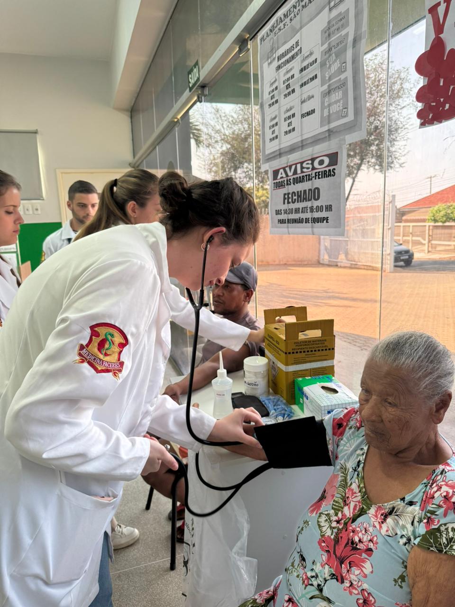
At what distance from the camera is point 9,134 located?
549cm

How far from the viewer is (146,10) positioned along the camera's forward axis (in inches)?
117

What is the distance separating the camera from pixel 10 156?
5574 millimetres

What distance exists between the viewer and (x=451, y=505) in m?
0.67

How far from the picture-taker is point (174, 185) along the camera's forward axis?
1.02 m

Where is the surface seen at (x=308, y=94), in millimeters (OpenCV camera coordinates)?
(255, -656, 1294)

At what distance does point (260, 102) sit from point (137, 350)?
1235 millimetres

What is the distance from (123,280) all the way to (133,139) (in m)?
5.76

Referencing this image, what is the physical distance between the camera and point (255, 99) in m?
1.79

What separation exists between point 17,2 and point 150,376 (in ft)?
15.1

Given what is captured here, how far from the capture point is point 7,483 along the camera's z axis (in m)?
0.82

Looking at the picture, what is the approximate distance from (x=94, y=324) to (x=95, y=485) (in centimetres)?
41

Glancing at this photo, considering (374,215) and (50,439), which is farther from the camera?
(374,215)

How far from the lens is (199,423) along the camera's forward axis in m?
1.15

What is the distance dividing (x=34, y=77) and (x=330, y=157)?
18.7 ft

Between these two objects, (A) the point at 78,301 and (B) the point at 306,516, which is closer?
(A) the point at 78,301

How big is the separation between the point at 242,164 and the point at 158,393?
4.41ft

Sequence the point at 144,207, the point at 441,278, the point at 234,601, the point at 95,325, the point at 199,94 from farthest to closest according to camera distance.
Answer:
the point at 199,94 → the point at 144,207 → the point at 234,601 → the point at 441,278 → the point at 95,325

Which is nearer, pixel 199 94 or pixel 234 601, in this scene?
pixel 234 601

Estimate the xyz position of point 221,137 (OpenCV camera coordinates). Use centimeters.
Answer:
(-3, -90, 225)

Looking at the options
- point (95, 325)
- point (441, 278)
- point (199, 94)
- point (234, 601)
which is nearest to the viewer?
point (95, 325)

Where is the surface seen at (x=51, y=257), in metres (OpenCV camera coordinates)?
(-0.39, -0.10, 0.91)

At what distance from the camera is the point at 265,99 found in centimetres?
160
